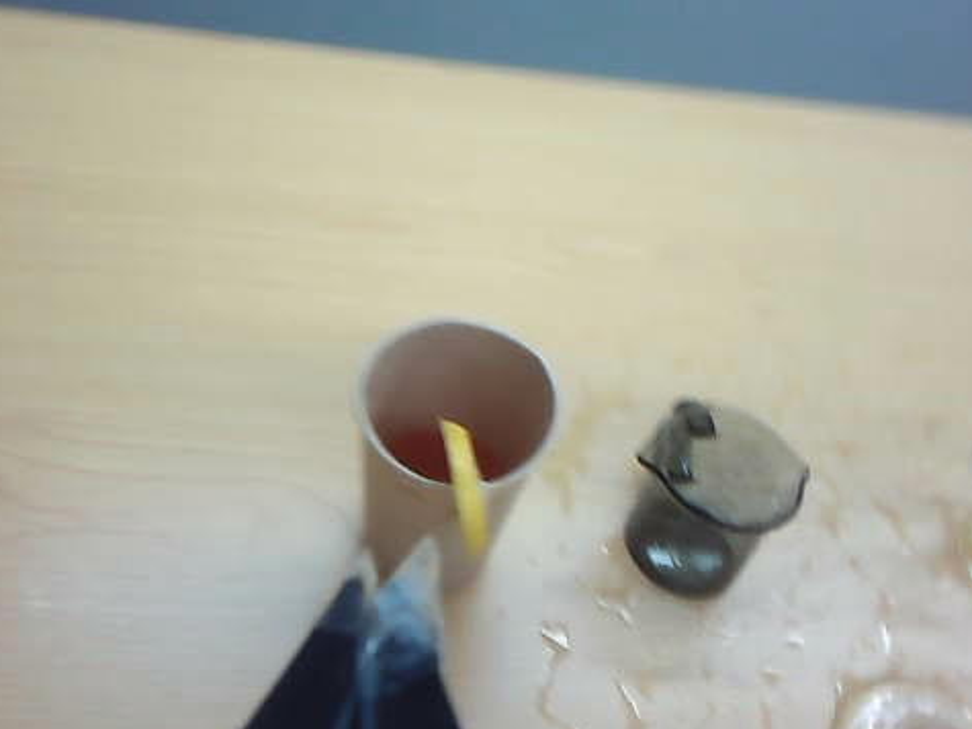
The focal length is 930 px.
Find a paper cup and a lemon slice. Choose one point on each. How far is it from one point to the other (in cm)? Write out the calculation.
Paper cup: at (404, 502), depth ≈ 31.8 cm
Lemon slice: at (465, 486), depth ≈ 28.3 cm
Offset across the image ≈ 2.5 cm
Depth offset = 31.8 − 28.3 = 3.5 cm
Total distance = √(offset across the image² + depth offset²) = √(2.5² + 3.5²) = 4.3 cm
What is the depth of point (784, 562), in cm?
40.2
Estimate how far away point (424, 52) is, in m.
0.679
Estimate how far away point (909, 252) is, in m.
0.582
